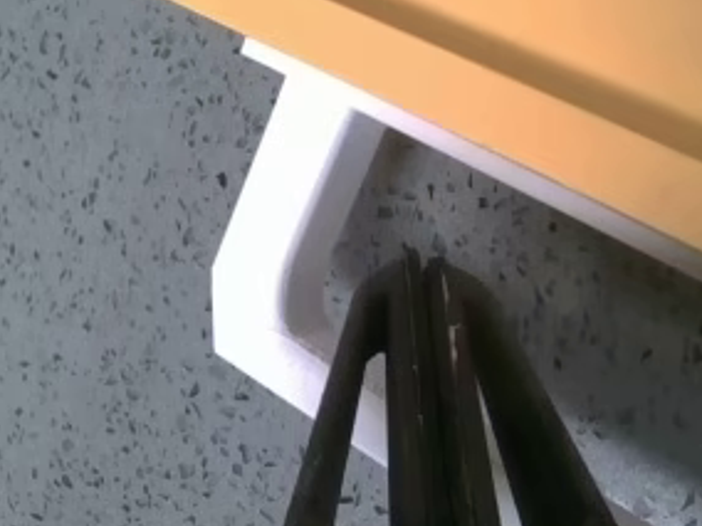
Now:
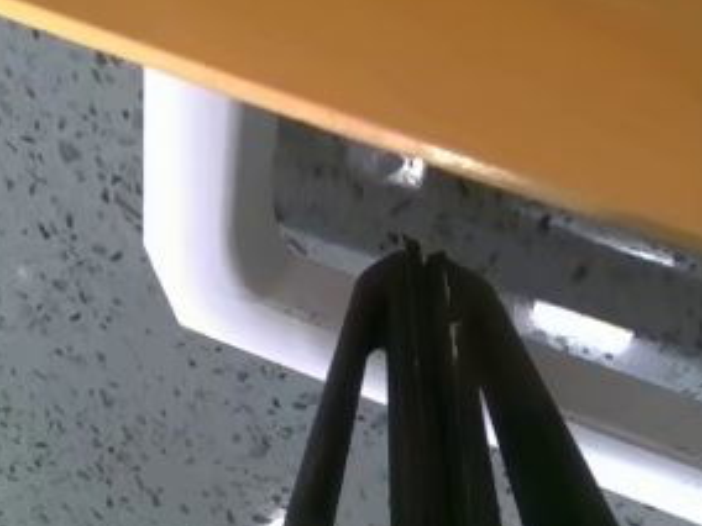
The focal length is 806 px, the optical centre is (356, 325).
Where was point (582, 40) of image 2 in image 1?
out of view
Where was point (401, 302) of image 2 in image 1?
on the gripper
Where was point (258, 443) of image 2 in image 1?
out of view
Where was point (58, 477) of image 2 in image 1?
out of view
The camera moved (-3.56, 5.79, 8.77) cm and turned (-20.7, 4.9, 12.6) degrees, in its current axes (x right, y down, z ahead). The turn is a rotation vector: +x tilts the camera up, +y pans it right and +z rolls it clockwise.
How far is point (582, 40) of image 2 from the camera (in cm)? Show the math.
Same point in image 1: out of view, so can't triangulate
Depth by eye: about 10.7 cm
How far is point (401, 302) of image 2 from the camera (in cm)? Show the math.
Same point in image 1: it moves with the camera, so can't triangulate
Depth by eye: about 11.1 cm
